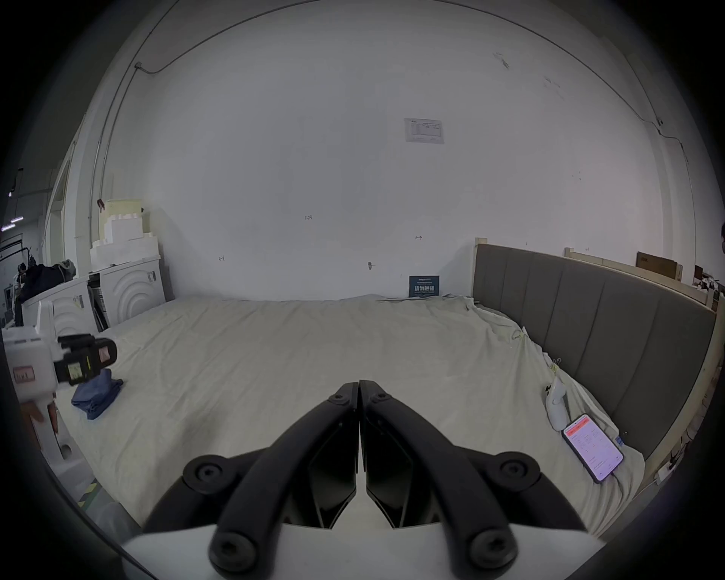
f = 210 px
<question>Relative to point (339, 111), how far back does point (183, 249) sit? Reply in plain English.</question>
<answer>Measured from the camera, point (183, 249) sits behind point (339, 111) by 26 cm.</answer>
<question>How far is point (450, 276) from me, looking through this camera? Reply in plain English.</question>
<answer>From where the picture was taken, point (450, 276) is about 118 cm away.</answer>
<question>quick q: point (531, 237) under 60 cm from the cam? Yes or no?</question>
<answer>no</answer>
